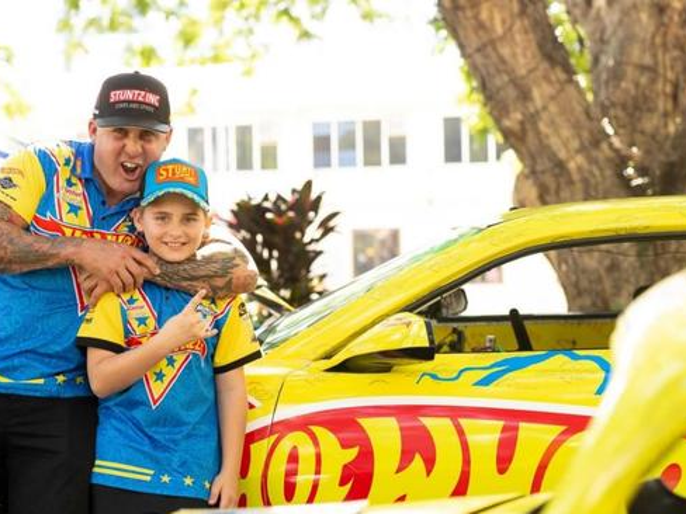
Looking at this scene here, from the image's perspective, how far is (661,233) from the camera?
10.2ft

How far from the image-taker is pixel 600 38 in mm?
7520

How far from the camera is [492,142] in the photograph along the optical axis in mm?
26503

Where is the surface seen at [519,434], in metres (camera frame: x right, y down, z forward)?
(0.47, 0.47, 2.79)

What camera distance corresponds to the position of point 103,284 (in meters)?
2.70

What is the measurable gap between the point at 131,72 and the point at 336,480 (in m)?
1.30

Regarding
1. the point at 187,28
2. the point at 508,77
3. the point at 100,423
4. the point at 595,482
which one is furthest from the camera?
the point at 187,28

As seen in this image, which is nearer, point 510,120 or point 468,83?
point 510,120

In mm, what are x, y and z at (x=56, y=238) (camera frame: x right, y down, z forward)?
(-761, -51, 2745)

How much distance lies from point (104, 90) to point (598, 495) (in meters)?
2.15

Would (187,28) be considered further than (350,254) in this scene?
No

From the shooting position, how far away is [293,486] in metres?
2.81

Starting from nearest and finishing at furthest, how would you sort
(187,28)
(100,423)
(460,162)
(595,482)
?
(595,482)
(100,423)
(187,28)
(460,162)

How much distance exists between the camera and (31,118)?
16513mm

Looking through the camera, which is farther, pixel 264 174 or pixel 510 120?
pixel 264 174

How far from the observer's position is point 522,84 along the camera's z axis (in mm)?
6667

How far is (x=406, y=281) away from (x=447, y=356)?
0.25 meters

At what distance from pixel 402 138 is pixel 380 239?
276 cm

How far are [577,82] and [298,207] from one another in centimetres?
378

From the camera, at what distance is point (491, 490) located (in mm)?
2773

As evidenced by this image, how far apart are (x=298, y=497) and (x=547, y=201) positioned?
14.7ft

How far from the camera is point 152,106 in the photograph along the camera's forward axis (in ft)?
9.51

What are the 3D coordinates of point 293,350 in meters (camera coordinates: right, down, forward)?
(-0.15, 0.27, 3.03)
